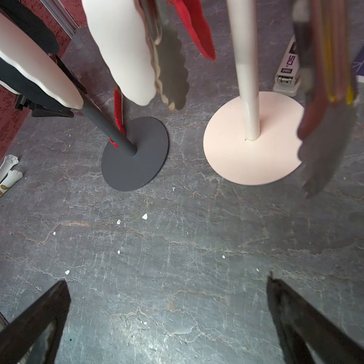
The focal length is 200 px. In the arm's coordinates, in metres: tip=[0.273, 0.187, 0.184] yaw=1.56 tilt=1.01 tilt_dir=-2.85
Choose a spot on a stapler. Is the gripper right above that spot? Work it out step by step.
Stapler: pixel (287, 72)
Going straight down, the gripper lands at: (231, 293)
Gap right in the image ≈ 0.109 m
Gap up in the image ≈ 0.241 m
Image right, in the arm's axes = (cos(yaw), sin(yaw)) = (cos(1.56), sin(1.56)) = (0.011, 1.000)
Image up, in the arm's axes = (-sin(yaw), cos(yaw)) = (-1.000, 0.011)
Move = gap right · image right + gap up · image up = 0.109 · (0.011, 1.000) + 0.241 · (-1.000, 0.011) = (-0.240, 0.112) m
Goal = tip + move = (0.273, 0.187) + (-0.240, 0.112) = (0.033, 0.299) m
Distance to move = √((-0.240)² + 0.112²) = 0.265 m
Lined up (within 0.02 m)? 0.265 ≥ 0.02, so no
